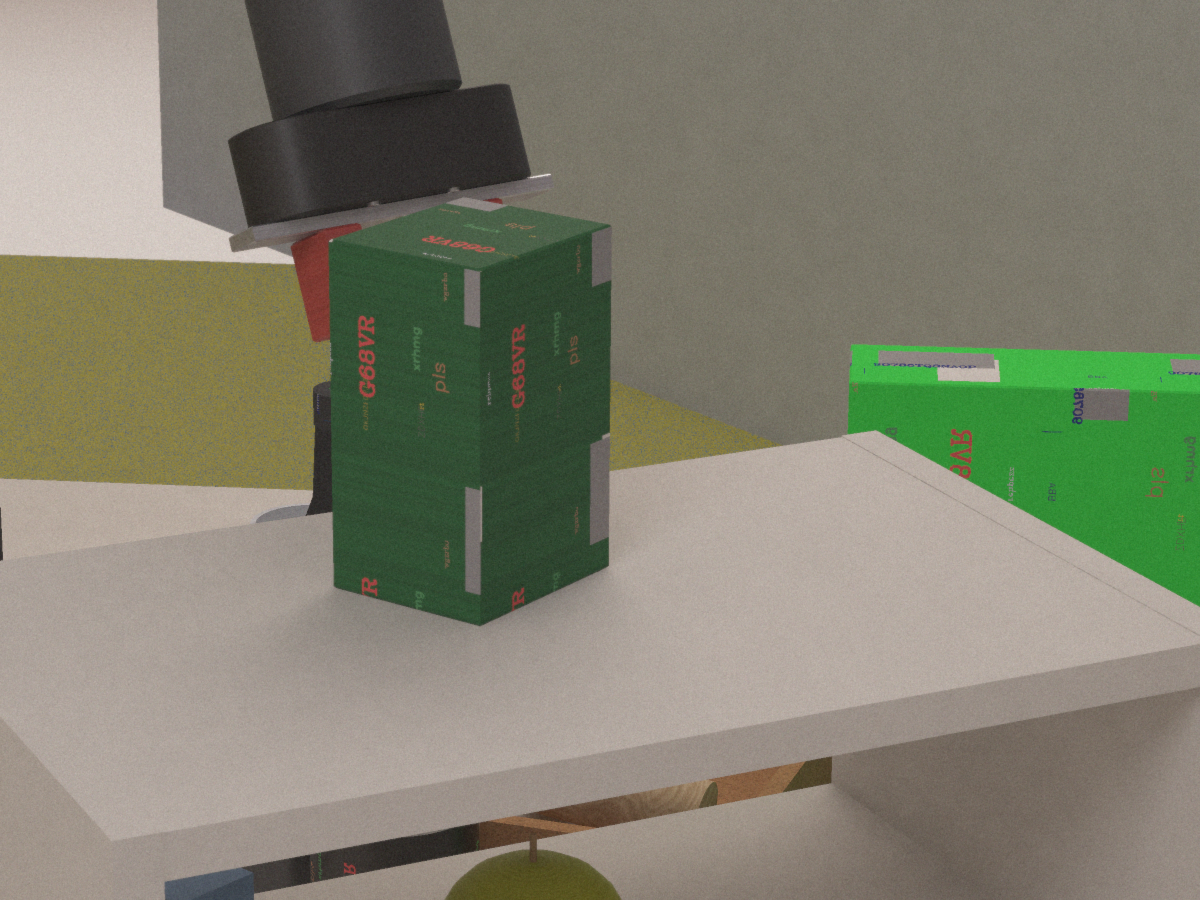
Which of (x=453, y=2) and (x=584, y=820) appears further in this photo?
(x=453, y=2)

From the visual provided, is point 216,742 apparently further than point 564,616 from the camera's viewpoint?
No

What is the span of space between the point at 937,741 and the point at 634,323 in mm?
4330

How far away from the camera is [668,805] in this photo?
1.693 metres

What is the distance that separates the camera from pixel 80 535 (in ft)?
7.468

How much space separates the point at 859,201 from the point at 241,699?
4.124 meters

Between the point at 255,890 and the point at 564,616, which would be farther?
the point at 255,890

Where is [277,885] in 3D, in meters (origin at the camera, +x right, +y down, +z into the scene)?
(-0.153, 0.207, 1.776)

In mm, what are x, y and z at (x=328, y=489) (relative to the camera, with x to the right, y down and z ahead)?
(-129, 19, 1783)

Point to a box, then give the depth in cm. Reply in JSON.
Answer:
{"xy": [470, 407], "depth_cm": 123.7}

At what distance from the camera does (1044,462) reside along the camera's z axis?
5.132 feet

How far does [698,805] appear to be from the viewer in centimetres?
169.0

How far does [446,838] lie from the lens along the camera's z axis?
1.602 metres

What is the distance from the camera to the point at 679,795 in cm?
169.4

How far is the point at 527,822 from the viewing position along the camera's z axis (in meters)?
1.683

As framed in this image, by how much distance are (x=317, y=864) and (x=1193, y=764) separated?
1.578ft

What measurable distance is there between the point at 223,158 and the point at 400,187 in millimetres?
5299

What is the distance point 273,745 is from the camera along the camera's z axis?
1158 millimetres
